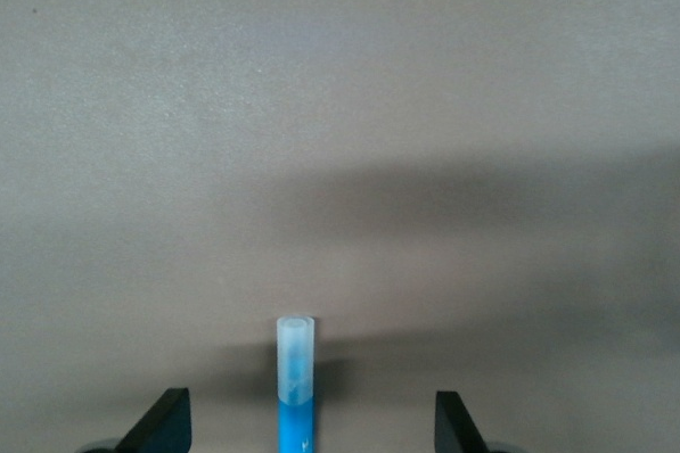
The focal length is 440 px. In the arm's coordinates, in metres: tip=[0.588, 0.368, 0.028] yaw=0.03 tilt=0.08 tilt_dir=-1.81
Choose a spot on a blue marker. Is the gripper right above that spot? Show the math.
Blue marker: pixel (294, 327)
Where the gripper would land: (323, 362)
Error right in the picture: about -0.011 m
Error up in the picture: about 0.020 m
Picture right, in the arm's axes = (cos(yaw), sin(yaw)) = (cos(0.03), sin(0.03)) = (1.000, 0.030)
Picture up, in the arm's axes = (-sin(yaw), cos(yaw)) = (-0.030, 1.000)
Move = error right * picture right + error up * picture up = -0.011 * (1.000, 0.030) + 0.020 * (-0.030, 1.000) = (-0.012, 0.020) m
New position = tip + move = (0.588, 0.368) + (-0.012, 0.020) = (0.576, 0.388) m
Distance to move = sqrt((-0.012)^2 + 0.020^2) = 0.023 m
Lined up (within 0.02 m)? 0.023 >= 0.02, so no
